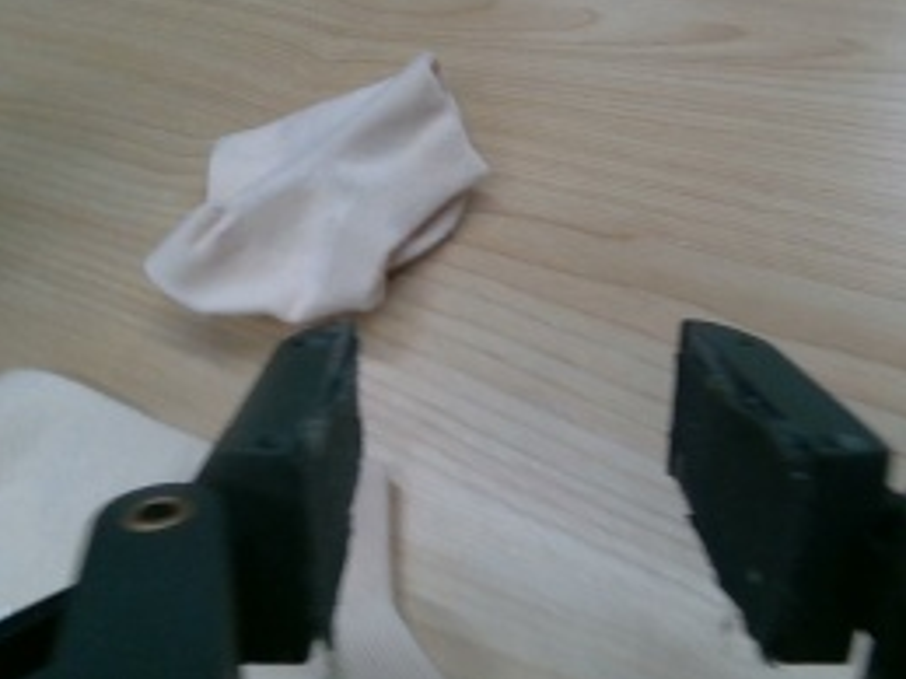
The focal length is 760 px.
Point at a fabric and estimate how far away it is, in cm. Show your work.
Location: (337, 187)
Edge pixels: (156, 283), (472, 150)
Size in the image = √((472 - 156)² + (283 - 150)²) = 343 px
Physical size ≈ 10.0 cm
Depth = focal length × physical size / size in the image = 760 × 10.0 / 343 = 22.2 cm
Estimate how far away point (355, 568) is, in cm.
16.5
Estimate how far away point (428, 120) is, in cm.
23.7
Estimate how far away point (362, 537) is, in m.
0.170
